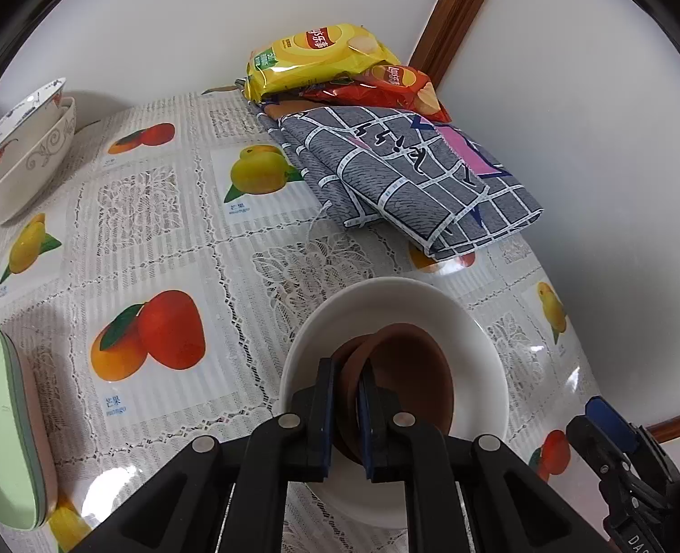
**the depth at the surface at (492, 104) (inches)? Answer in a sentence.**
The z-distance from the camera to the surface at (492, 104) is 14.6 inches.

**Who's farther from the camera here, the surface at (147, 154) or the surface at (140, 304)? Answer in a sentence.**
For the surface at (147, 154) versus the surface at (140, 304), the deeper object is the surface at (147, 154).

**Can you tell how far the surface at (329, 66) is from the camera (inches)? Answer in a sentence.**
Measured from the camera, the surface at (329, 66) is 10.0 inches away.

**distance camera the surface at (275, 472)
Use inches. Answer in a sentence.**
Along the camera's viewing axis, the surface at (275, 472) is 2.1 inches out.

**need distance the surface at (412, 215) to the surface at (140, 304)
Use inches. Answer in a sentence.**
The surface at (140, 304) lies at a distance from the surface at (412, 215) of about 7.3 inches.

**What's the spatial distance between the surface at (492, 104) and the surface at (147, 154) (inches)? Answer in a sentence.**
As the crow flies, the surface at (492, 104) to the surface at (147, 154) is 20.7 inches.

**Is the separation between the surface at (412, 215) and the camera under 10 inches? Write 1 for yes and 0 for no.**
1

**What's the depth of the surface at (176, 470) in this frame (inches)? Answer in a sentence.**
The surface at (176, 470) appears at a camera distance of 1.9 inches.

